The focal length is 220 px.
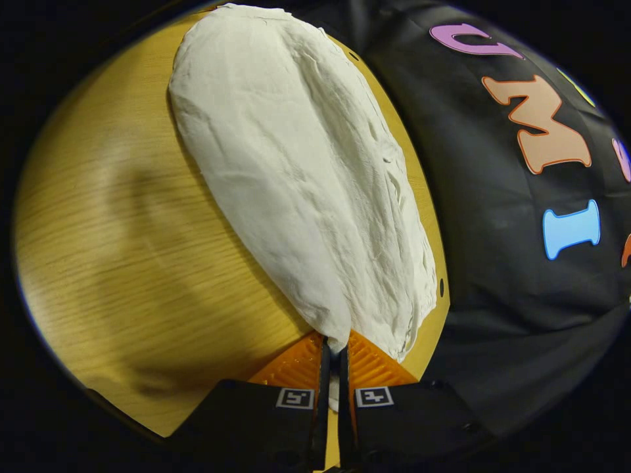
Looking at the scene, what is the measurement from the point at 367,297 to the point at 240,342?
110 millimetres

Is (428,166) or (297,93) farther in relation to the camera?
(428,166)

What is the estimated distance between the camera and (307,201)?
0.145 metres

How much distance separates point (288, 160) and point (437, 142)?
63.6cm

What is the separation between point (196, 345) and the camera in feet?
0.271

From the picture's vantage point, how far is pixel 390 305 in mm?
184

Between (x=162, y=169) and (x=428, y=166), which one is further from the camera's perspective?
(x=428, y=166)

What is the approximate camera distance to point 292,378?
3.15 inches

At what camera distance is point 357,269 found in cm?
16.2

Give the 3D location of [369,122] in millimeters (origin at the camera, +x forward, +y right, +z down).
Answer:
(182, 52, -134)

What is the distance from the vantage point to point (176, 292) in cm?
8.3

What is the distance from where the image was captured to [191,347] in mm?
80

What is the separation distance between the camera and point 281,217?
0.123m

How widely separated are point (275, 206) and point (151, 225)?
7.1cm

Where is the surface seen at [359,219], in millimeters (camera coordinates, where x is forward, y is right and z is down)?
(182, 39, -17)

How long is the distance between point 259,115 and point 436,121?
2.134ft

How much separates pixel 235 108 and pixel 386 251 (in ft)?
0.600

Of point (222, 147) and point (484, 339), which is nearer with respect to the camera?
point (222, 147)

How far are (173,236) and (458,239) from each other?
0.738 m

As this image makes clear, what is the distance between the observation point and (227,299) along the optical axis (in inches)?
3.99

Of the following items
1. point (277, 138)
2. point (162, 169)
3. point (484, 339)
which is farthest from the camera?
point (484, 339)

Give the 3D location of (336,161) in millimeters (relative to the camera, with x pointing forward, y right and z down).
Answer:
(182, 19, -79)

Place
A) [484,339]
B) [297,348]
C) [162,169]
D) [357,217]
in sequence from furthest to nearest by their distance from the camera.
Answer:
1. [484,339]
2. [357,217]
3. [297,348]
4. [162,169]
